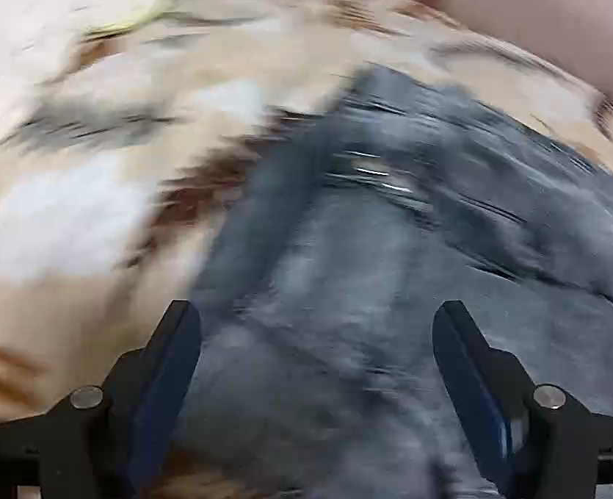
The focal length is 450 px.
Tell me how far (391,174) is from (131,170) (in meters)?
0.16

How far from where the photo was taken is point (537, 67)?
48.9cm

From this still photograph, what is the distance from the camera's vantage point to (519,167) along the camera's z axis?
0.891 feet

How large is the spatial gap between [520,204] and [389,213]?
96 mm

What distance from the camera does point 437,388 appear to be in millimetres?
187

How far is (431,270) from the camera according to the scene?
231 millimetres

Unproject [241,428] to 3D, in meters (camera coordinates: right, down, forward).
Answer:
(-0.028, 0.076, 0.180)

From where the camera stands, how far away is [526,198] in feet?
0.88

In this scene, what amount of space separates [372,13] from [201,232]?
395mm

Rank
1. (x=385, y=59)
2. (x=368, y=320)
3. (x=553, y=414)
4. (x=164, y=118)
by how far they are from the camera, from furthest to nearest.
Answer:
(x=385, y=59) > (x=164, y=118) > (x=368, y=320) > (x=553, y=414)

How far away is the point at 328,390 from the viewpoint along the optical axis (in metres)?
0.18

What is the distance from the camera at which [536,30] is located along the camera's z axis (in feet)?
1.79

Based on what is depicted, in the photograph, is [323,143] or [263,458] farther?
[323,143]

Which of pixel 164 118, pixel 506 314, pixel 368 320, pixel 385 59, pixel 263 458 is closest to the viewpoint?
pixel 263 458

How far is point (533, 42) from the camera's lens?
21.90 inches

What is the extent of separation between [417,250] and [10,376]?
21.6 centimetres

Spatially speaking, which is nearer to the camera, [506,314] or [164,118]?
[506,314]

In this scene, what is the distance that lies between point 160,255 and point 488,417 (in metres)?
0.18

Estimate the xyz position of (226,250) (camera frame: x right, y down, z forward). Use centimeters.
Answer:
(-3.9, 0.1, 22.0)

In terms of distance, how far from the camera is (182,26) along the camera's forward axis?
377 millimetres

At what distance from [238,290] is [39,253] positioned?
111mm

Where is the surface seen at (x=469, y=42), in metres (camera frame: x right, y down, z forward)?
(0.203, -0.251, 0.487)
